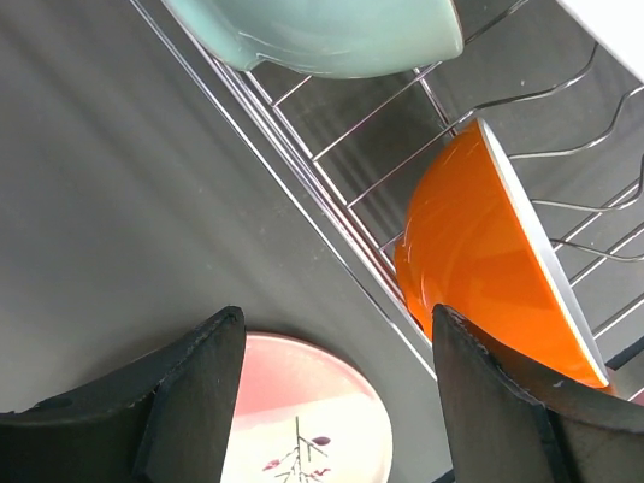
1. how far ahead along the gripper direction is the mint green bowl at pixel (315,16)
The mint green bowl at pixel (315,16) is 0.033 meters ahead.
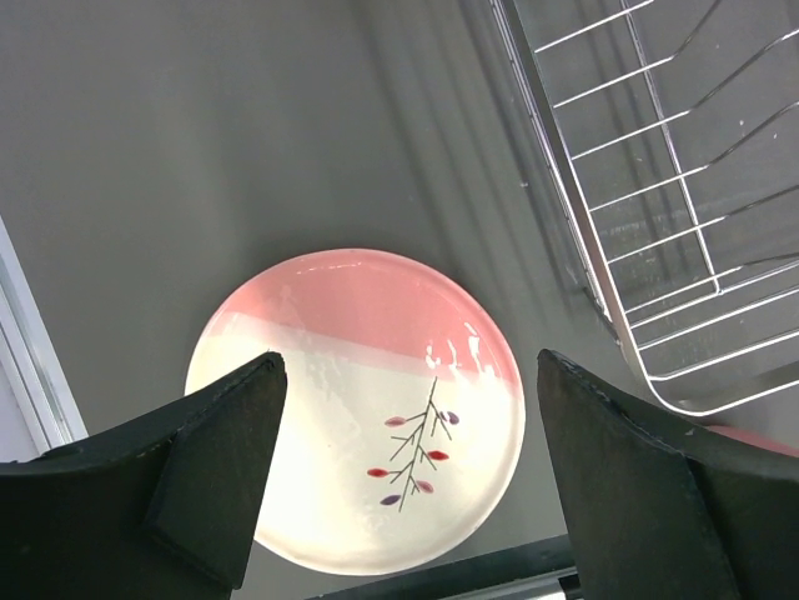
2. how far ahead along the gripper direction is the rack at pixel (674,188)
The rack at pixel (674,188) is 0.154 meters ahead.
